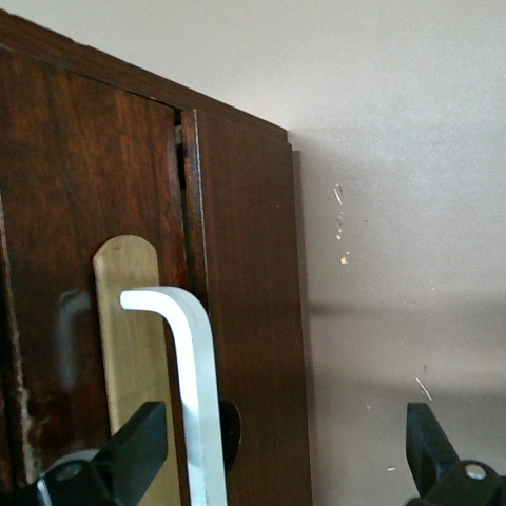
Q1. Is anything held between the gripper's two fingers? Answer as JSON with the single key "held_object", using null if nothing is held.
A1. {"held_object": null}

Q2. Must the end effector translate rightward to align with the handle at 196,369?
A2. no

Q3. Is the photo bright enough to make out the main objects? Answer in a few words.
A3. Yes, bright enough

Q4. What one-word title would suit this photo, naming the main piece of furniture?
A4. Cabinet

